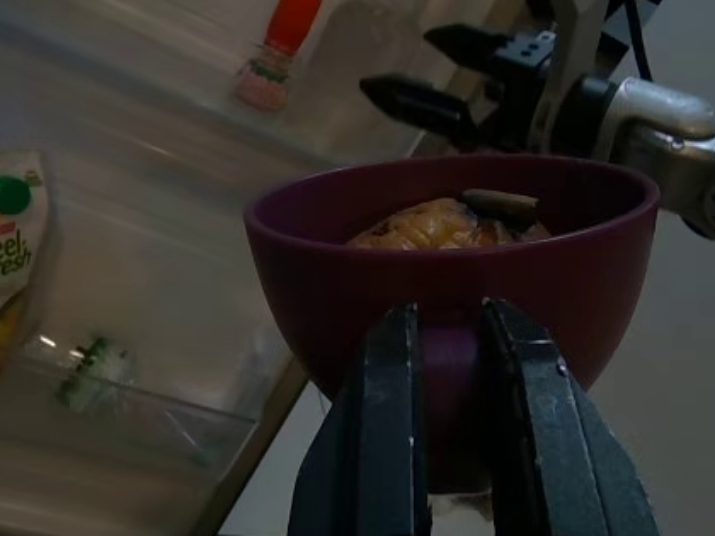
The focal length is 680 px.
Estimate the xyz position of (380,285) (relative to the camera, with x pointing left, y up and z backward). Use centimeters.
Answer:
(-0.4, -0.3, -11.4)

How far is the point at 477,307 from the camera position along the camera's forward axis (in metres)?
0.111

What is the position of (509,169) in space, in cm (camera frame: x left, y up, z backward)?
(-4.7, 3.0, -20.7)

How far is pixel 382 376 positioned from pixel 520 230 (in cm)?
10.6

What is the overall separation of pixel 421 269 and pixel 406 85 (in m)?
0.307

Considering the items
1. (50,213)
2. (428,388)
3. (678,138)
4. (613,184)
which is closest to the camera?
(428,388)

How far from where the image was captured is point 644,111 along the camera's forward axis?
0.331 metres

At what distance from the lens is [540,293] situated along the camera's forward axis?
0.113 m

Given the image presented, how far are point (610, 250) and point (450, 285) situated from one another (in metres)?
0.031

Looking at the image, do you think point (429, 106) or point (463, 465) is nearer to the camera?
point (463, 465)

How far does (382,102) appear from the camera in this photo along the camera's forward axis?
15.80 inches

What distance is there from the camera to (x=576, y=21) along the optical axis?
31.4 centimetres

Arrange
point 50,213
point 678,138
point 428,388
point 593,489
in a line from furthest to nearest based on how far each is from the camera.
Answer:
point 50,213
point 678,138
point 428,388
point 593,489

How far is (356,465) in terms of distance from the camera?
72 millimetres

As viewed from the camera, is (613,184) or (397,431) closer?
(397,431)

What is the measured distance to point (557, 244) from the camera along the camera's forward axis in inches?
4.36

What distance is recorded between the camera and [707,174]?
1.060 feet

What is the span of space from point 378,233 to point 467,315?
0.235ft

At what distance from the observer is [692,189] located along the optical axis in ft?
1.088

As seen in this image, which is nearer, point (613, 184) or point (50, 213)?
point (613, 184)

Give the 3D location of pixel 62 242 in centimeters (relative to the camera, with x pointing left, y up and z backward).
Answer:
(19.7, 1.7, -46.7)

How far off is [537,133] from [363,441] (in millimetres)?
319

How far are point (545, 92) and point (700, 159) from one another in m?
0.084
